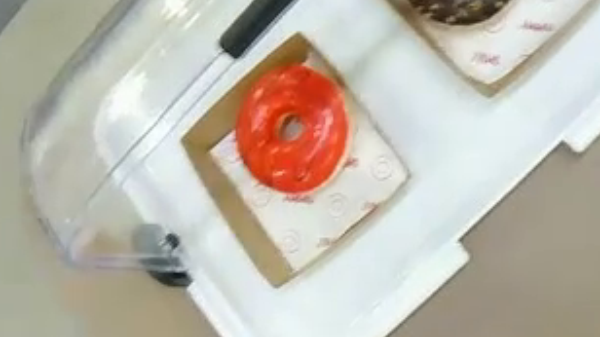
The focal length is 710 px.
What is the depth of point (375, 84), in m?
0.52
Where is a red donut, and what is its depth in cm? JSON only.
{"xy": [291, 115], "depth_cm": 50.6}
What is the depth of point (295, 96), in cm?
50.5
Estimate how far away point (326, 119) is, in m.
0.49
